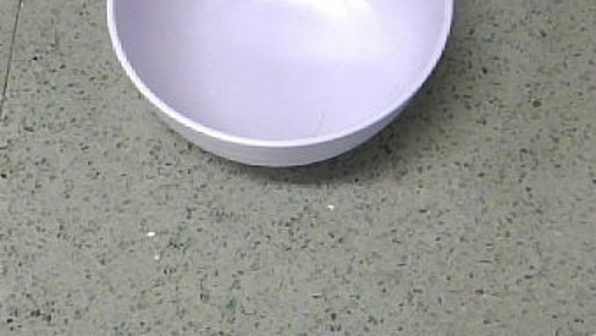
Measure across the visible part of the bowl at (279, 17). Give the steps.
Physical size ≈ 13.1 cm
Opposite edges: (108, 17), (450, 17)
Apparent size = 450 - 108 = 342 px
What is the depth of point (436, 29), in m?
0.336
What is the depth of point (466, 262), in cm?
35.8
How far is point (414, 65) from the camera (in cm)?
34.7
